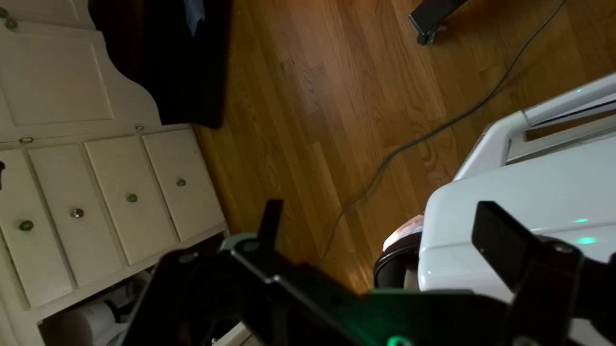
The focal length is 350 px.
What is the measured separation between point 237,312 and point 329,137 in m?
1.232

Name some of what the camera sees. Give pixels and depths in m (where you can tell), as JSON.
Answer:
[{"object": "cable", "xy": [409, 144]}, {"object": "dark bin", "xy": [399, 254], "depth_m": 0.704}]

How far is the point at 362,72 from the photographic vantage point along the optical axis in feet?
3.962

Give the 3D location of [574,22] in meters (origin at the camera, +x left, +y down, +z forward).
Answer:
(-0.670, -0.386, 0.898)

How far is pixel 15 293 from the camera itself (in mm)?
1000

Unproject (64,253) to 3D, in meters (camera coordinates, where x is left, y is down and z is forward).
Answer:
(0.782, 0.252, 1.124)

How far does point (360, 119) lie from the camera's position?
1.252 metres

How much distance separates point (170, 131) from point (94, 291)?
714 mm

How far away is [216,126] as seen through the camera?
1.611 metres

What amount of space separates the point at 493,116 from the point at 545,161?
849mm

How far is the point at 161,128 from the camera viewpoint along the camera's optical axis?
1.541 metres

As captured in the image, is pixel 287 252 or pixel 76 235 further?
pixel 287 252

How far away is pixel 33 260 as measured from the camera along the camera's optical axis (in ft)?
3.453

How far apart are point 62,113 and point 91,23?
0.445m

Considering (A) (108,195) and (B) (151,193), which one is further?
(B) (151,193)

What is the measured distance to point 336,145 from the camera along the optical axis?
1.325 meters

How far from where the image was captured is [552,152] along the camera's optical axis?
0.336m

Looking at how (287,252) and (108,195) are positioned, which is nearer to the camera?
(108,195)
